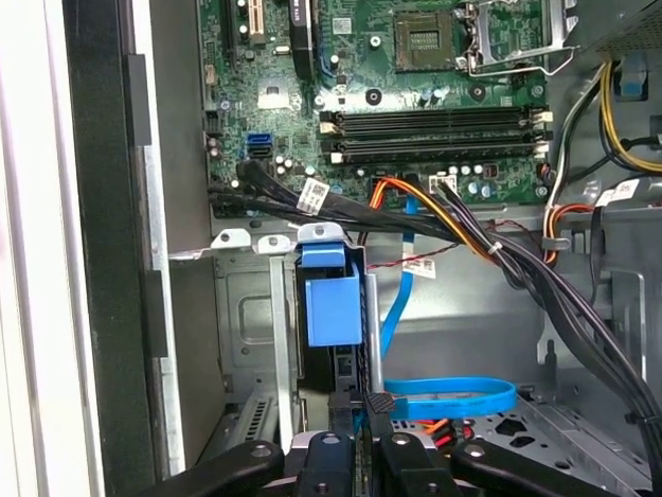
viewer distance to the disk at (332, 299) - 0.162 m
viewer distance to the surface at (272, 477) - 0.105 m
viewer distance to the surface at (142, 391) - 0.146 m
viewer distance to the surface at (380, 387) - 0.174 m
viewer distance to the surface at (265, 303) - 0.316 m
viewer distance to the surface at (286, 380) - 0.166 m
